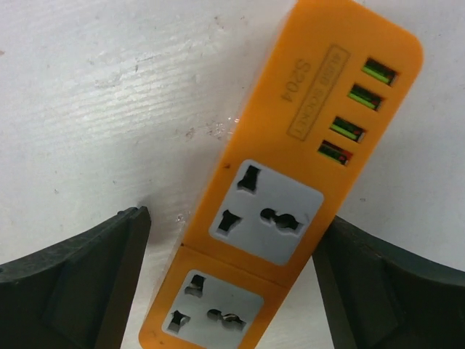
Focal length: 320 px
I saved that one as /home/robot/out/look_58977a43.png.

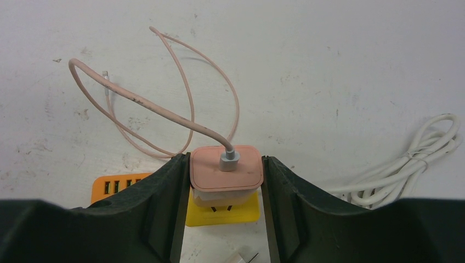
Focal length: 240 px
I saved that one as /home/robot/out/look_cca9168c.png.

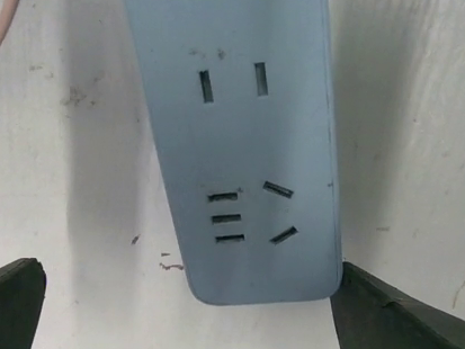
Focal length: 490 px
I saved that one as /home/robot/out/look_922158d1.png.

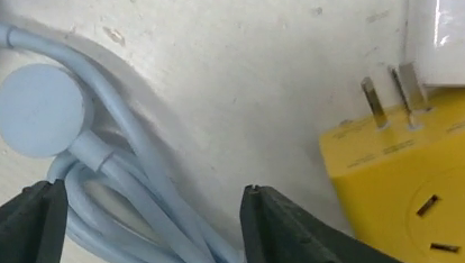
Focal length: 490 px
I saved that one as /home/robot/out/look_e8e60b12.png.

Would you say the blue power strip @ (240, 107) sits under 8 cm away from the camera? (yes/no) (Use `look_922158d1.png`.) No.
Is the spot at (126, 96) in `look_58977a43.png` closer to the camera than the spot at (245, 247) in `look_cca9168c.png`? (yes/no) Yes.
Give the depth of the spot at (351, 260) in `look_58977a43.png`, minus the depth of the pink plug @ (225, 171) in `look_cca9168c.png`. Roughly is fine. -4 cm.
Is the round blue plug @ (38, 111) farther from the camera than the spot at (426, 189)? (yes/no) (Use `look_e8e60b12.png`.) Yes.
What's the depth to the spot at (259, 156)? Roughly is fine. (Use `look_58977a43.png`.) 11 cm.
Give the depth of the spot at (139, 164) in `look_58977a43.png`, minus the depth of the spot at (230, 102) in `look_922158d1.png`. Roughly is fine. 3 cm.
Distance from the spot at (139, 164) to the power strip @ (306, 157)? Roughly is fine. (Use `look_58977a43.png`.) 8 cm.
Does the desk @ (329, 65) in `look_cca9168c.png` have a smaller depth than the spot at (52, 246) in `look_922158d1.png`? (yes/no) No.
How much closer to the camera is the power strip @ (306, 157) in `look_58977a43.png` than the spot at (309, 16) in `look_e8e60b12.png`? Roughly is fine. 8 cm.
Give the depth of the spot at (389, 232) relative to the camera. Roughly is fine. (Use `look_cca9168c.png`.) 3 cm.
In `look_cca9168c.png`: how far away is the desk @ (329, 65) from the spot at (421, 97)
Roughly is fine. 14 cm.
